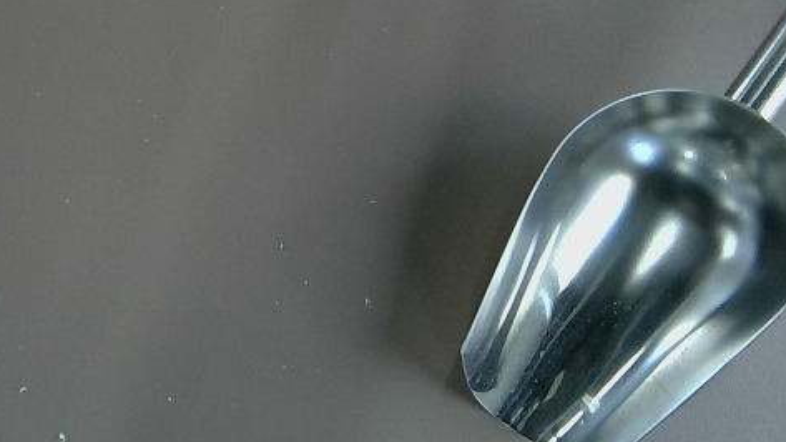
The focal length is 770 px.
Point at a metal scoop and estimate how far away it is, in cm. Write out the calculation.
Position in the image: (660, 245)
Opposite edges: (595, 113), (775, 314)
Size in pixels = √((775 − 595)² + (314 − 113)²) = 270 px
Actual size ≈ 9.5 cm
Depth = focal length × actual size / size in pixels = 770 × 9.5 / 270 = 27.1 cm
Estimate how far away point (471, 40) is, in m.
0.336
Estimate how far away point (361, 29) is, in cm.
34.2
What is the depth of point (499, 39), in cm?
33.5
